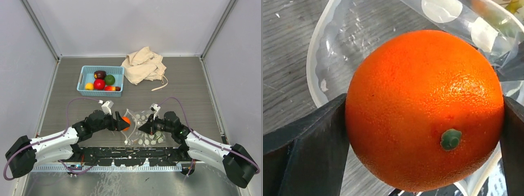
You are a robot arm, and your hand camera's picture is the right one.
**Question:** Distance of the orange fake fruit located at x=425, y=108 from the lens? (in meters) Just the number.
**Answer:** 0.107

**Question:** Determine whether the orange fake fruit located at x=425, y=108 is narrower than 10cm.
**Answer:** yes

